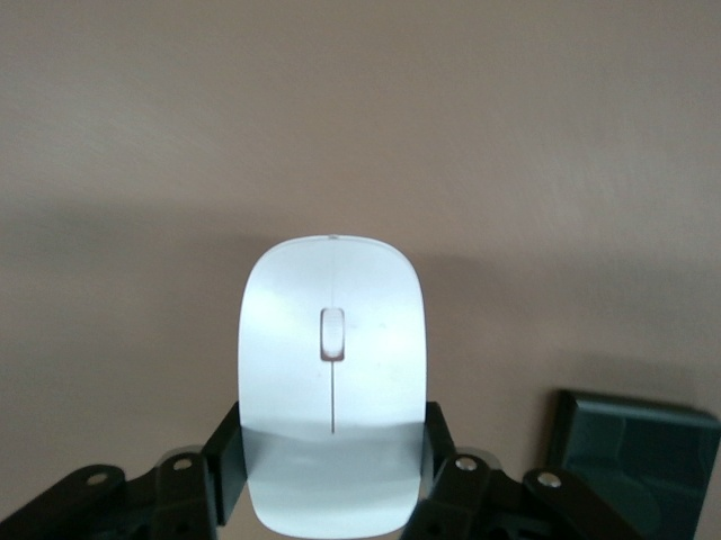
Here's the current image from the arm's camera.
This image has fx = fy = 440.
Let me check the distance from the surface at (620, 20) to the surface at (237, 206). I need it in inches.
7.4 in
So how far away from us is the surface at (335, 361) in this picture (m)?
0.129 m
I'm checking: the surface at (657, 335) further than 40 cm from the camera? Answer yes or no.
No
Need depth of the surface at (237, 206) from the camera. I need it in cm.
20.2 cm
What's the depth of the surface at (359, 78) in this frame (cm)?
19.4 cm
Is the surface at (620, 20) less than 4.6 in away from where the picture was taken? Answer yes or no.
No
